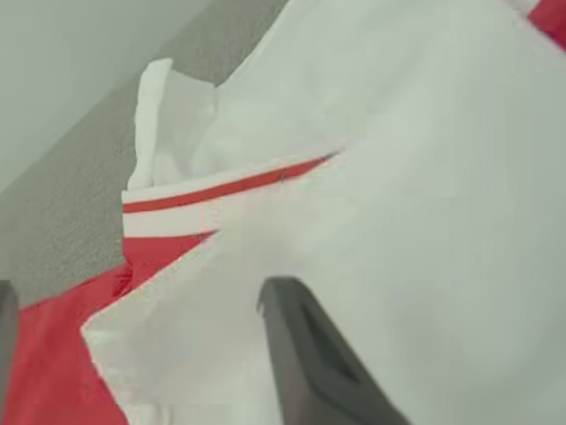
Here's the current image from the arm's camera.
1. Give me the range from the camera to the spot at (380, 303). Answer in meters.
The camera sees the spot at (380, 303) at a depth of 0.165 meters.
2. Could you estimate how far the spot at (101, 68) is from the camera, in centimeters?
From where the picture was taken, the spot at (101, 68) is about 50.6 centimeters away.
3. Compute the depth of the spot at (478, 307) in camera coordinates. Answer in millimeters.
From the lens, the spot at (478, 307) is about 151 millimeters away.
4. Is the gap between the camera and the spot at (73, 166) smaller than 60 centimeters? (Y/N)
Y
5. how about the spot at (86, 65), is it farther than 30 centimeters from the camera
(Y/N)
Y
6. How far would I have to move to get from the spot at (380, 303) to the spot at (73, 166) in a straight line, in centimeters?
As the crow flies, the spot at (380, 303) to the spot at (73, 166) is 23.4 centimeters.
